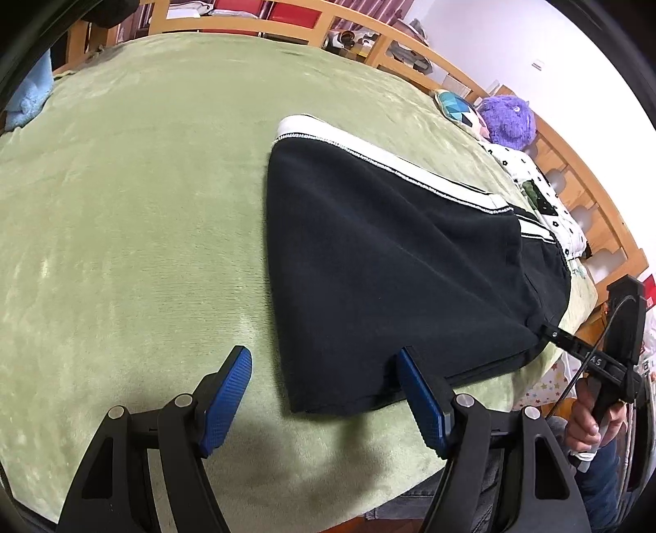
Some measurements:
Q: Is pixel [417, 190] nearer the camera than pixel [345, 211] is?
1. Yes
2. No
A: 2.
Q: Between pixel [451, 479] and the green plush blanket located at [135, 213], what's the distance?
1. 8.9 inches
2. 5.3 inches
A: 1.
Q: Could you figure out which of the green plush blanket located at [135, 213] and pixel [169, 344] is farther away?
1. pixel [169, 344]
2. the green plush blanket located at [135, 213]
A: 2.
Q: Compare pixel [395, 349] with pixel [467, 335]: which one is closer to the camera?
1. pixel [467, 335]
2. pixel [395, 349]
A: 2.
Q: Please tell me the depth of pixel [451, 479] as seen from the camera.
1. 3.5 inches
2. 1.6 inches
3. 16.5 inches
4. 7.6 inches
A: 2.
Q: What distance separates pixel [328, 157] from the camera?
1. 12.3 inches
2. 7.6 inches
3. 2.9 inches
4. 4.7 inches
A: 2.
